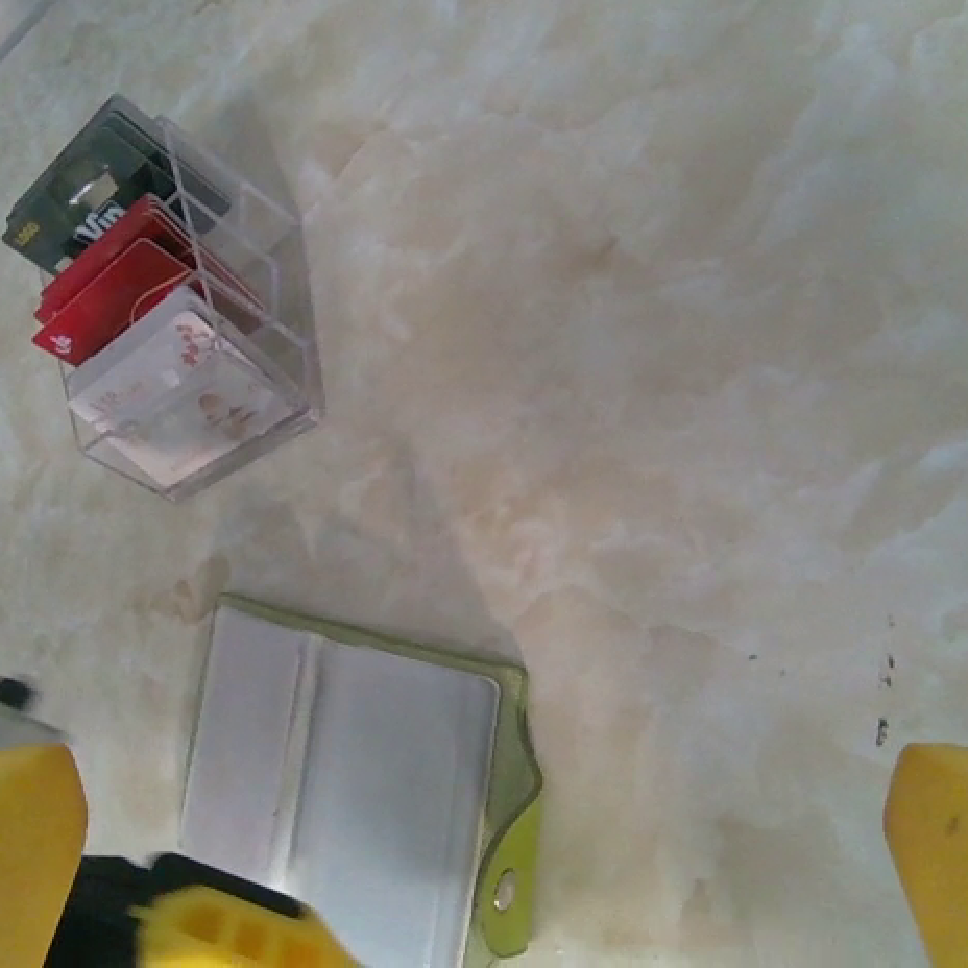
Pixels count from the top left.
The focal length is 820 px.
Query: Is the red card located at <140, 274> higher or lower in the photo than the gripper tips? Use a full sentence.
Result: The red card located at <140, 274> is higher in the photo.
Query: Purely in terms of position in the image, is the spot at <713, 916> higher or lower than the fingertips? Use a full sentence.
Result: The spot at <713, 916> is lower in the image.
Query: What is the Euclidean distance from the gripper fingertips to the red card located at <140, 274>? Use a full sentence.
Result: Distance from the claw tips to the red card located at <140, 274> is estimated at 267 mm.
